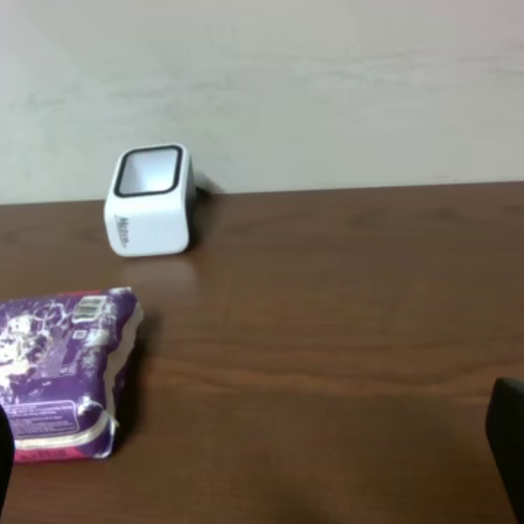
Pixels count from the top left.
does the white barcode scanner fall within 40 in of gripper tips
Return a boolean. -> true
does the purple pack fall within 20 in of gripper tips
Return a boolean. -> true
